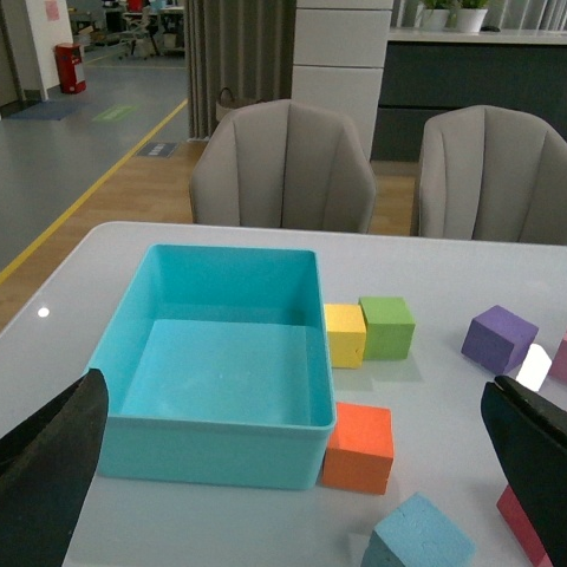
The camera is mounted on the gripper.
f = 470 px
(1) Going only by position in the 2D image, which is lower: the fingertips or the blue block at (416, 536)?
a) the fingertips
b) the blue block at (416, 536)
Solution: b)
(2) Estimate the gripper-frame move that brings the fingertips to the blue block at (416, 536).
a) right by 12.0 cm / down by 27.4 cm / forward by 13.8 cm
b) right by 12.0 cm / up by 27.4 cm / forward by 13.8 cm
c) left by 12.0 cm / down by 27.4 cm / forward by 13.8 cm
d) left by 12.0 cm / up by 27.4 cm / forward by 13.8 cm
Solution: a)
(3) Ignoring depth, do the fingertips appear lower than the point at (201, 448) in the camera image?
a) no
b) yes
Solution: a)
